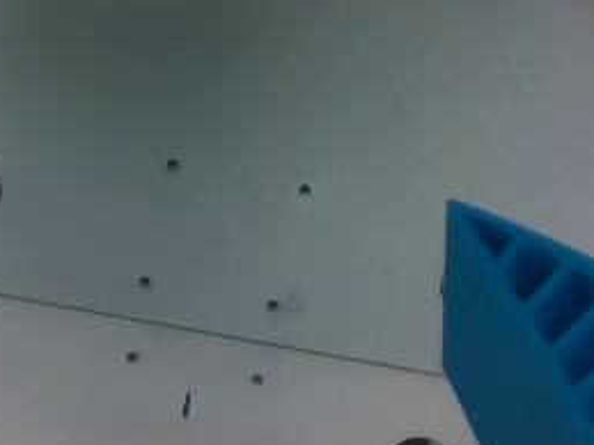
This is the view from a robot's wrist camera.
The spot at column 436, row 3 is it farther from camera than the spot at column 196, row 434?
No
How far do you reckon the spot at column 498, row 10 is from the spot at column 436, row 3 in millimetres?
16 mm
Under 170 mm from the camera, the spot at column 269, row 118?
No
depth check: the spot at column 441, row 411 vs the spot at column 498, row 10, which is farther
The spot at column 441, row 411
How much is the distance from the spot at column 260, row 345 to the spot at column 196, row 434 in millimetres?
35 mm
Tell me the distance between the camera and the spot at column 260, row 345. I need it in millimetres.
396 mm
